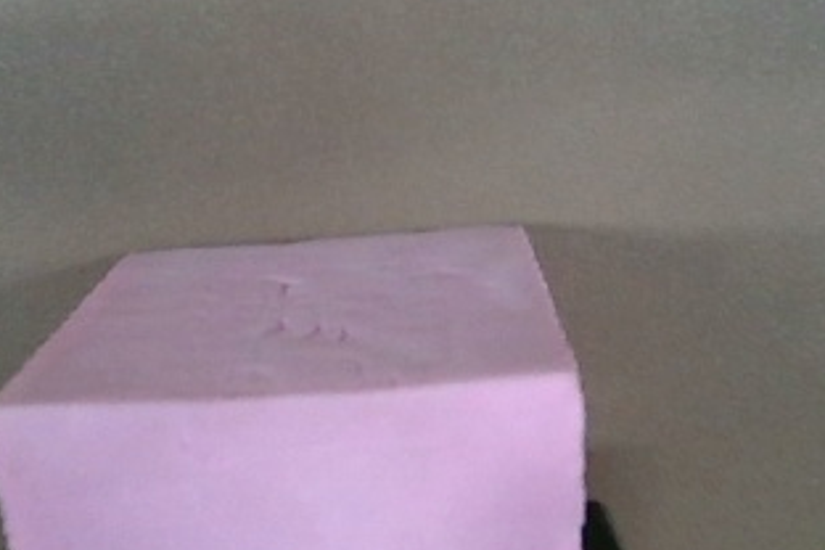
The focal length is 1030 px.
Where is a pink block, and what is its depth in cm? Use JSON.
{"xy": [289, 485], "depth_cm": 10.8}
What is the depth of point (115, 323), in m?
0.129
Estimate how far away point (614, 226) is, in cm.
16.0
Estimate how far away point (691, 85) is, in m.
0.155
